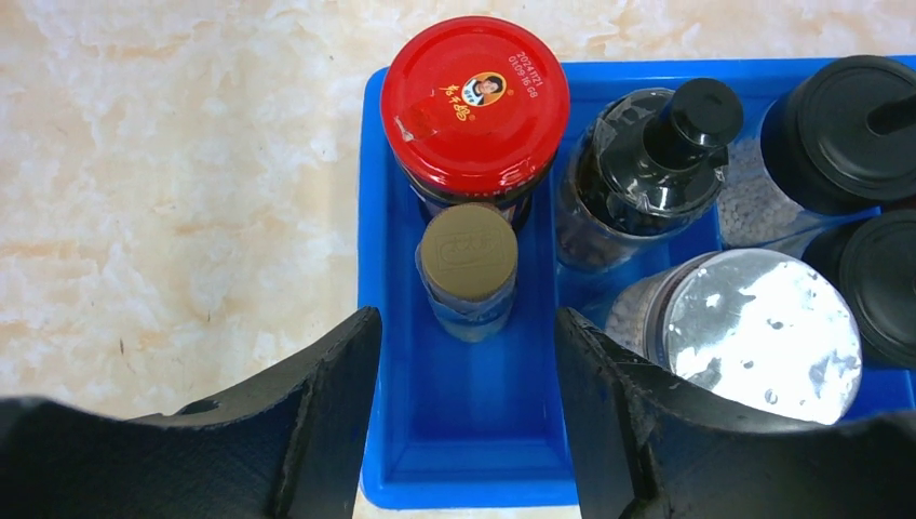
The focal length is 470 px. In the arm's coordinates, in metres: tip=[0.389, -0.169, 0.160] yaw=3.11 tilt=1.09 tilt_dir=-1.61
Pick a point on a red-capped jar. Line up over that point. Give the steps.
Red-capped jar: at (475, 89)
Going straight down, the gripper lands at: (465, 320)
Gap right in the image ≈ 0.004 m
Gap up in the image ≈ 0.072 m
Image right, in the arm's axes = (cos(yaw), sin(yaw)) = (cos(3.11), sin(3.11)) = (-1.000, 0.032)
Image up, in the arm's axes = (-sin(yaw), cos(yaw)) = (-0.032, -1.000)
Move = gap right × image right + gap up × image up = 0.004 × (-1.000, 0.032) + 0.072 × (-0.032, -1.000) = (-0.006, -0.072) m
New position = tip + move = (0.389, -0.169) + (-0.006, -0.072) = (0.383, -0.241) m
Distance to move = √((-0.006)² + (-0.072)²) = 0.072 m
Lined up to begin with (within 0.02 m)? 0.072 ≥ 0.02, so no
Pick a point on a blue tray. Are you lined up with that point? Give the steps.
Blue tray: at (466, 443)
Going straight down, the gripper lands at: (465, 320)
Gap right in the image ≈ 0.002 m
Gap up in the image ≈ -0.058 m
Image right, in the arm's axes = (cos(yaw), sin(yaw)) = (cos(3.11), sin(3.11)) = (-1.000, 0.032)
Image up, in the arm's axes = (-sin(yaw), cos(yaw)) = (-0.032, -1.000)
Move = gap right × image right + gap up × image up = 0.002 × (-1.000, 0.032) + (-0.058) × (-0.032, -1.000) = (0.000, 0.058) m
New position = tip + move = (0.389, -0.169) + (0.000, 0.058) = (0.389, -0.111) m
Distance to move = √(0.000² + 0.058²) = 0.058 m
Lined up (within 0.02 m)? 0.058 ≥ 0.02, so no
